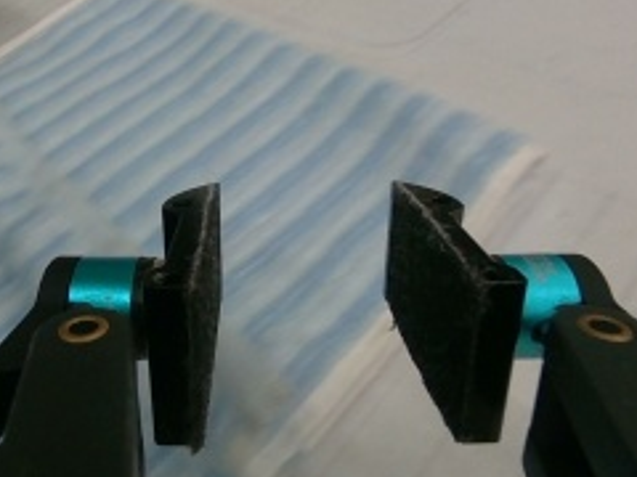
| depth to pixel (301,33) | 303 mm |
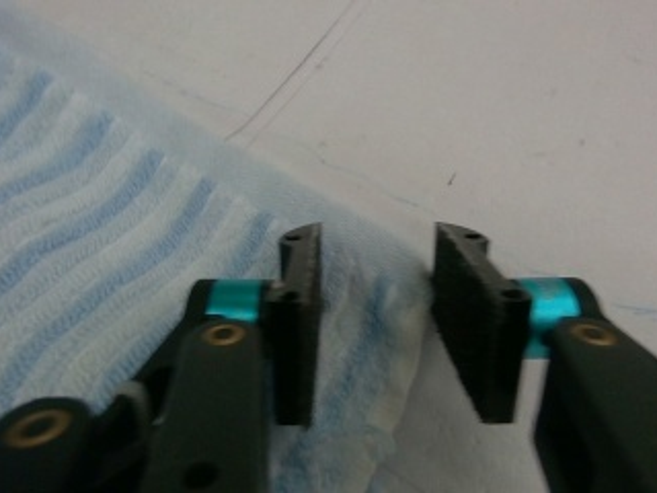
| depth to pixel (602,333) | 68 mm |
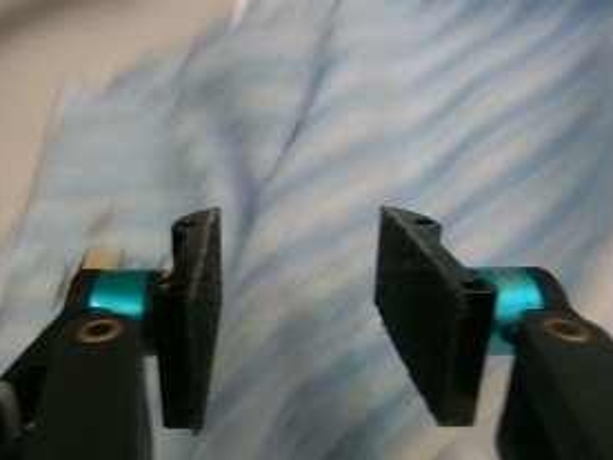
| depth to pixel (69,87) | 255 mm |
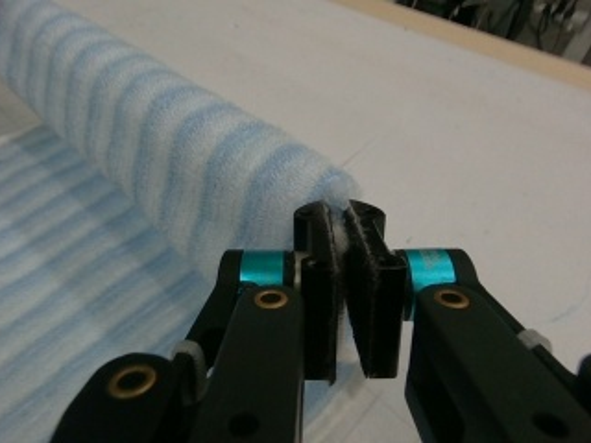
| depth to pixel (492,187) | 223 mm |
